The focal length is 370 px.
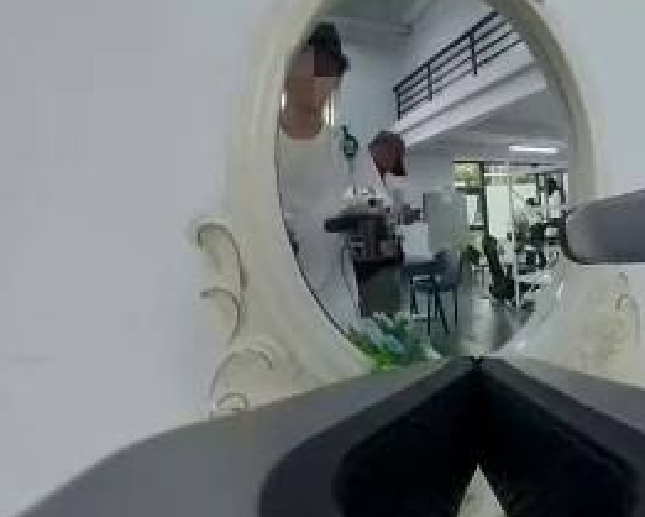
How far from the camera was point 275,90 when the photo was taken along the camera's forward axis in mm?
380

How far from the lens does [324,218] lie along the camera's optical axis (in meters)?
0.434

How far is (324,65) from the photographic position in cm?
40.5

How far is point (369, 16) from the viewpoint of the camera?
411 millimetres

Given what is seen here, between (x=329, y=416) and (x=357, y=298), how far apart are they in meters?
0.362

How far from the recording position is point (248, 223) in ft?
1.290

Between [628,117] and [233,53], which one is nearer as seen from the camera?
[233,53]

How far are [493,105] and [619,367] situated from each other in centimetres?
49.5

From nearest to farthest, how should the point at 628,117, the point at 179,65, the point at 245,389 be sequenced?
the point at 179,65 → the point at 245,389 → the point at 628,117

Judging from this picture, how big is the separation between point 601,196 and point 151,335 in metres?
0.615

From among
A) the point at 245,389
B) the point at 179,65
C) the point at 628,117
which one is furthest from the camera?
the point at 628,117

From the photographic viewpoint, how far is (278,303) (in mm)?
407

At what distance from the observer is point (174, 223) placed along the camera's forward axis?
389 mm

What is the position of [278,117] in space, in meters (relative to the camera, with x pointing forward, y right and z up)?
(0.386, -0.052, 0.142)

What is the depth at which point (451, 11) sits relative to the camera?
43.6 centimetres

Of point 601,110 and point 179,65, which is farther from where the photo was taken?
point 601,110

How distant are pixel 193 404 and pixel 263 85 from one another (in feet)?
1.092

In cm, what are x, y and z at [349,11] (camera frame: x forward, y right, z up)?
(40.2, 1.3, 29.8)

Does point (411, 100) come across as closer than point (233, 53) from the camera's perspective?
No

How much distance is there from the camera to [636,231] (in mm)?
108

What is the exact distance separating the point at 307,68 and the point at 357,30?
0.086 meters

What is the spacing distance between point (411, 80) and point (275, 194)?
0.230m

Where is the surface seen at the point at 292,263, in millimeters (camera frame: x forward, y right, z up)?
(408, -30, -5)
